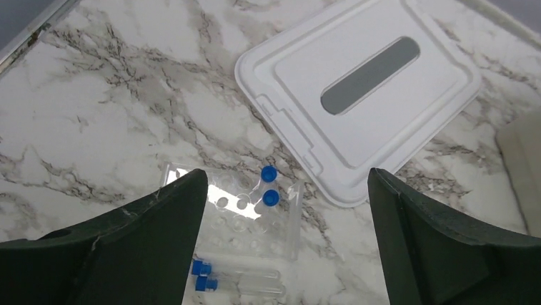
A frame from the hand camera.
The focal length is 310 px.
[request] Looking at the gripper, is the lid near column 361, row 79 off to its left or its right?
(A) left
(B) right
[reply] B
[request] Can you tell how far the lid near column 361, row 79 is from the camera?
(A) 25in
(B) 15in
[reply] B
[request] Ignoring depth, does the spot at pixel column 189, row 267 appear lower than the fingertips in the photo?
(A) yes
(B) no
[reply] A
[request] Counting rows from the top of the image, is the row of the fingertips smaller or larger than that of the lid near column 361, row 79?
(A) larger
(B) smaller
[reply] A
